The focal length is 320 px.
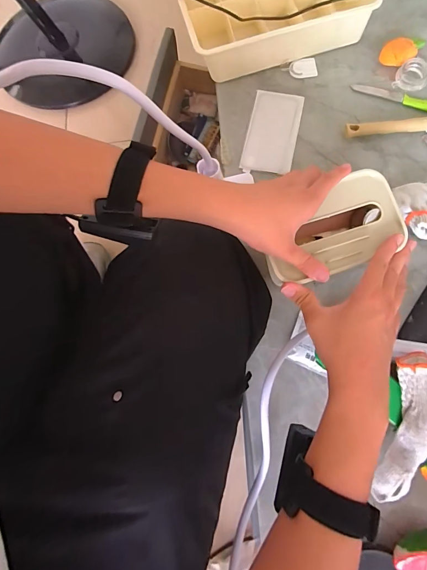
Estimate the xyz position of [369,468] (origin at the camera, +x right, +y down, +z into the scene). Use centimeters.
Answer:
(12.9, 14.2, 27.1)

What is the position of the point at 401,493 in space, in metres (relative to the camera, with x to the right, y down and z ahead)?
(0.210, 0.220, 0.367)

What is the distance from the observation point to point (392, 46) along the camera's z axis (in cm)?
41.5

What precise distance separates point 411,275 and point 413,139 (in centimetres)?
22.4

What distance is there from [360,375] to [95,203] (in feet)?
0.875

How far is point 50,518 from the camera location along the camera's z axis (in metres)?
0.318

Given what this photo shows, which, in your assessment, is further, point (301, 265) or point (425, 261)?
point (425, 261)

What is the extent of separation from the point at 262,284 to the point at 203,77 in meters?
0.518

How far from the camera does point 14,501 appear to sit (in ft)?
1.035

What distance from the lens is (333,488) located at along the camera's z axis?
0.879 ft

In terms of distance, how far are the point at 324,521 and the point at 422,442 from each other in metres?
0.172

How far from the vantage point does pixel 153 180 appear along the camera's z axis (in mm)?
267

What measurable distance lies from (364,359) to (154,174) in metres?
0.247

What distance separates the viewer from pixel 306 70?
46.8 cm

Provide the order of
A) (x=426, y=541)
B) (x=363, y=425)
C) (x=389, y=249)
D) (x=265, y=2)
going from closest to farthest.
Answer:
(x=363, y=425) → (x=389, y=249) → (x=426, y=541) → (x=265, y=2)

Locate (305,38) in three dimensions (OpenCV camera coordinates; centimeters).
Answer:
(14.4, -39.6, 42.0)

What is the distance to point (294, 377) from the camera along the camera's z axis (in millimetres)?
456

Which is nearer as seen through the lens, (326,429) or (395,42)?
(326,429)

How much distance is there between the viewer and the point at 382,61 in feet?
1.413

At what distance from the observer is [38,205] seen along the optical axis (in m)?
0.272

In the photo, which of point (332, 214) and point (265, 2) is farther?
point (265, 2)

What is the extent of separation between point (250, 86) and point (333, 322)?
425mm

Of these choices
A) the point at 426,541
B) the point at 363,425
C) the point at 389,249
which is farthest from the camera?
the point at 426,541
